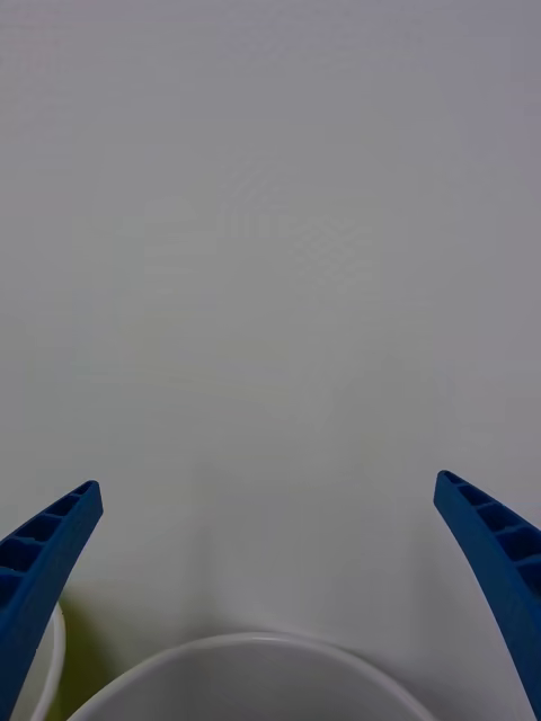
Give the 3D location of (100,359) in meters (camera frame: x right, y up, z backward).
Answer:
(-0.086, 0.002, -0.230)

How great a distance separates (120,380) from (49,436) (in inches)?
2.38

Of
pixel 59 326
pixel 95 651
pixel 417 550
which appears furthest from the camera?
pixel 95 651

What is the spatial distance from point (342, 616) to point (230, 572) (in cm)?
6.2

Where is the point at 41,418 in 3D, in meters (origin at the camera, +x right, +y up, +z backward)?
(-0.126, -0.031, -0.248)

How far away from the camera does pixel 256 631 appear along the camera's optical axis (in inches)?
9.67

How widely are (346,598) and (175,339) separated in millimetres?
155

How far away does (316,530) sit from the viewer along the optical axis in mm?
216

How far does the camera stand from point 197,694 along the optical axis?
226 mm

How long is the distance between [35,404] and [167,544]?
10.7 cm

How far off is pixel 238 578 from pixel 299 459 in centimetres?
8.0

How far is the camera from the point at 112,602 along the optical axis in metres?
0.27

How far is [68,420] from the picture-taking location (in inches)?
9.57

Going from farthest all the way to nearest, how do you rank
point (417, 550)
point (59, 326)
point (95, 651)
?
point (95, 651)
point (59, 326)
point (417, 550)

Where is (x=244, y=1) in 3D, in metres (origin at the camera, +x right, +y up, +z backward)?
(-0.009, 0.153, -0.185)

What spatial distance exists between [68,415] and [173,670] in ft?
0.48

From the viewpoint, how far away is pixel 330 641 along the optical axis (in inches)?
9.19

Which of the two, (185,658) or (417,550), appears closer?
(417,550)

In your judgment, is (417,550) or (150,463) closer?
(417,550)

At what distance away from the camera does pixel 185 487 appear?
231mm

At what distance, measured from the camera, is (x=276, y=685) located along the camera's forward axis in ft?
0.74

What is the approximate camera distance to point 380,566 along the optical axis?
0.21 metres

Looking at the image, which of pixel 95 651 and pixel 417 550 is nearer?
pixel 417 550
